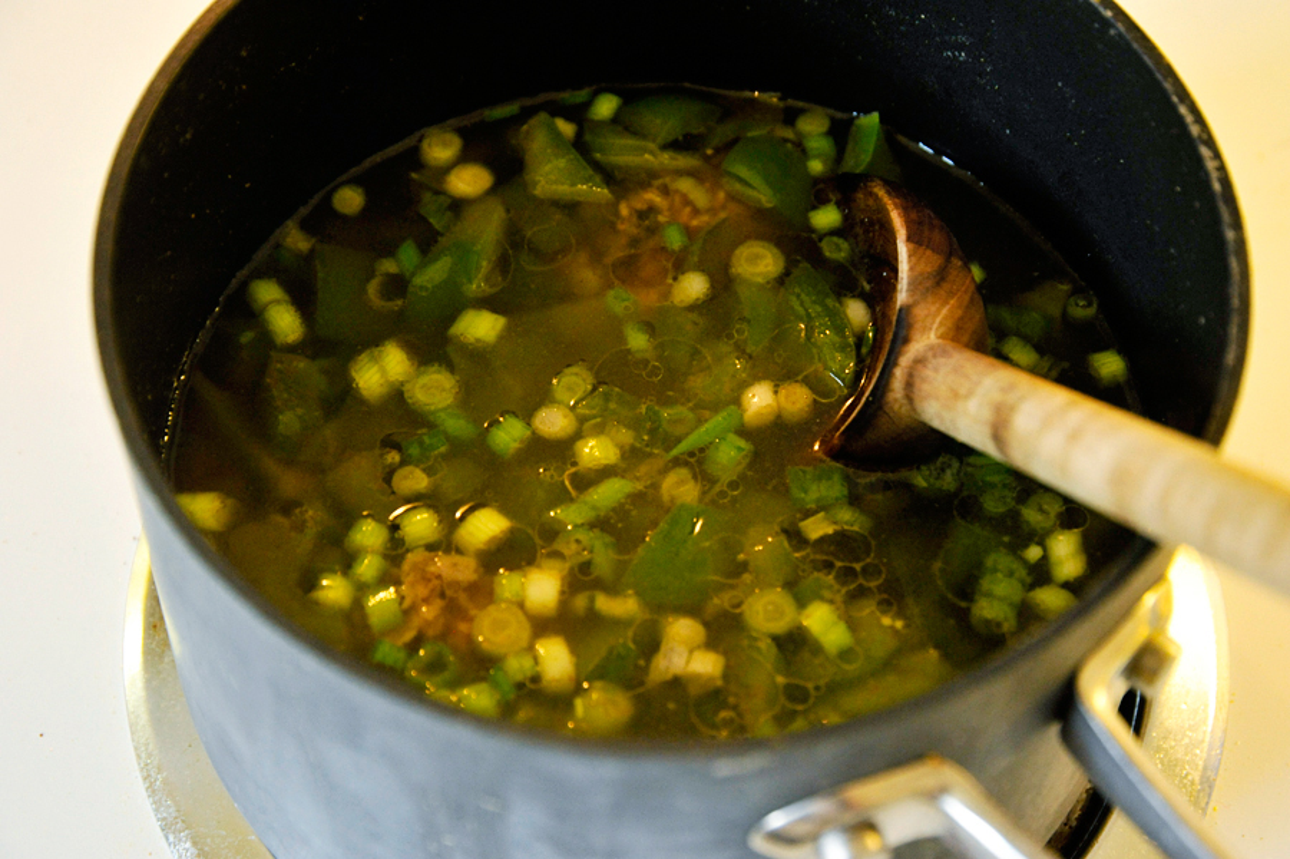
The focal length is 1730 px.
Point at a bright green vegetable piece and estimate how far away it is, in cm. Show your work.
Location: (823, 321)
Opposite edges: (797, 267), (850, 383)
Size in the image = sqrt((850 - 797)**2 + (383 - 267)**2) = 128 px
Physical size ~ 2.5 cm
Distance = focal length * physical size / size in the image = 1730 * 2.5 / 128 = 33.8 cm
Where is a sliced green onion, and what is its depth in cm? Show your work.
Location: (595, 501)
Opposite edges: (559, 519), (634, 482)
Size in the image = sqrt((634 - 559)**2 + (519 - 482)**2) = 84 px
Physical size ~ 1.5 cm
Distance = focal length * physical size / size in the image = 1730 * 1.5 / 84 = 30.9 cm
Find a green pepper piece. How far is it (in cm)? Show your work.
Location: (457, 264)
Opposite edges: (417, 323), (500, 201)
Size in the image = sqrt((500 - 417)**2 + (323 - 201)**2) = 148 px
Physical size ~ 3.0 cm
Distance = focal length * physical size / size in the image = 1730 * 3.0 / 148 = 35.1 cm
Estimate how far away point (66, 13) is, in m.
0.42
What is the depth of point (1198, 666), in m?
0.32
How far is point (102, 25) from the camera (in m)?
0.41
